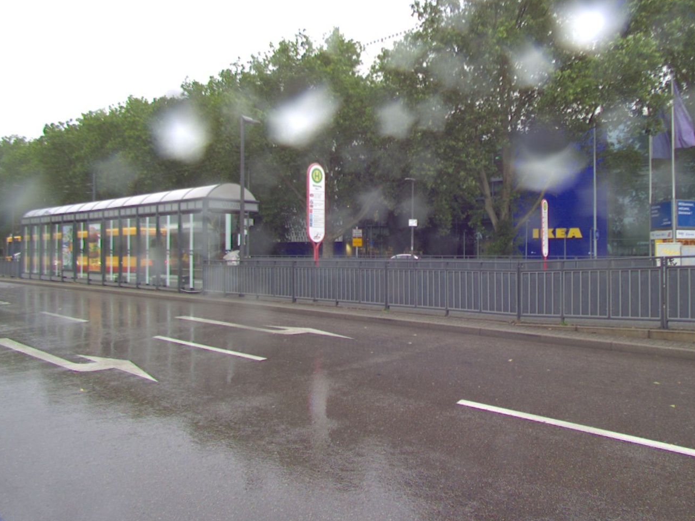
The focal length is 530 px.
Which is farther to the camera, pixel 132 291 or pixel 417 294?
pixel 132 291

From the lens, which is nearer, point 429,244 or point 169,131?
point 169,131

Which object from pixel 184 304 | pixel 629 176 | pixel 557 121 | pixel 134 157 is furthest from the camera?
pixel 134 157

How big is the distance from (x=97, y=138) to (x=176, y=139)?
56.2 ft

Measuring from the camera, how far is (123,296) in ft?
56.1

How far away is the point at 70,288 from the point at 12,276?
9724mm

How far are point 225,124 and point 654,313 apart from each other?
36.7 meters

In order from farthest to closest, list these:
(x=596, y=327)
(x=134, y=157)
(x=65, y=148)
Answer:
(x=65, y=148) > (x=134, y=157) > (x=596, y=327)

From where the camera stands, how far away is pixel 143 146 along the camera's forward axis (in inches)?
2123

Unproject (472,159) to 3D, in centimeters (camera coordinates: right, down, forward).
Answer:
(746, -582, 3098)

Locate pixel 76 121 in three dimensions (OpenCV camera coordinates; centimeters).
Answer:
(-3347, -1686, 6900)

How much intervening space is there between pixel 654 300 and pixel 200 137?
1486 inches

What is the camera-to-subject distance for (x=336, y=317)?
10.5 meters

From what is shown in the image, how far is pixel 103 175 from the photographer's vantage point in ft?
198

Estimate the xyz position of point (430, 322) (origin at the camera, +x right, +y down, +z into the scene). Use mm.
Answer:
(1402, 1006, 8956)

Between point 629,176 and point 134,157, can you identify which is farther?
point 134,157

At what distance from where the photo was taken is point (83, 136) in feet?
226

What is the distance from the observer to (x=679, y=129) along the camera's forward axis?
27321 millimetres

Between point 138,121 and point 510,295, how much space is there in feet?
181

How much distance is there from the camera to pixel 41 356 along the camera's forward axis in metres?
7.89

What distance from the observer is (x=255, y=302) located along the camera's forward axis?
522 inches

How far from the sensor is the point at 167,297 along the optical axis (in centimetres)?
1532

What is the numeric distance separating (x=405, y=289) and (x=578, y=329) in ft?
11.2
